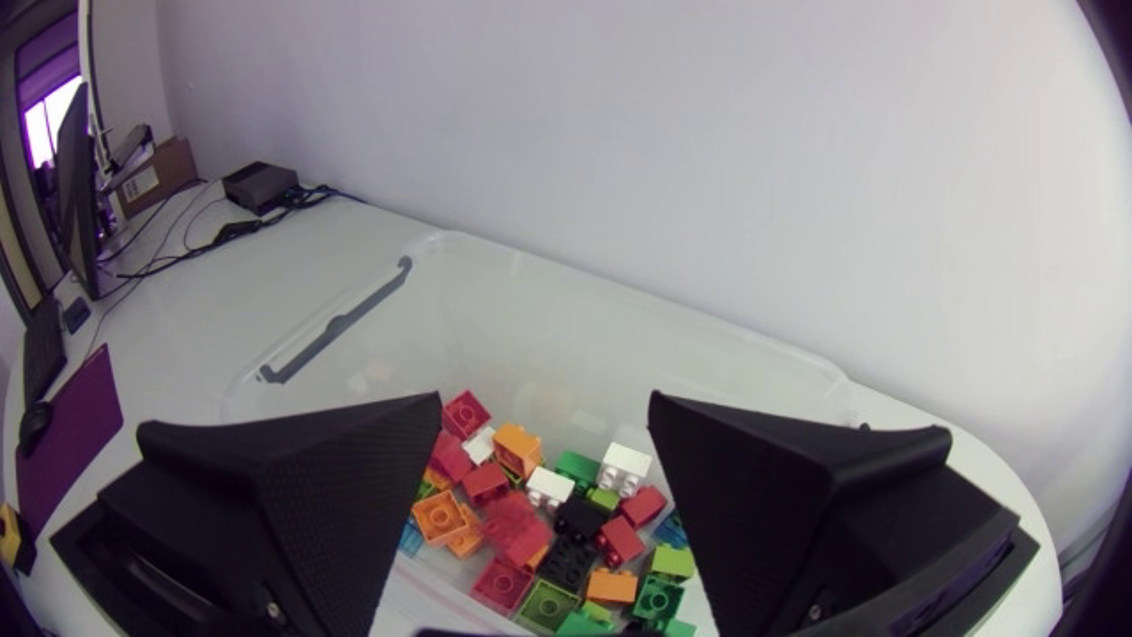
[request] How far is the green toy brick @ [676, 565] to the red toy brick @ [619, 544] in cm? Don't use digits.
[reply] Four centimetres.
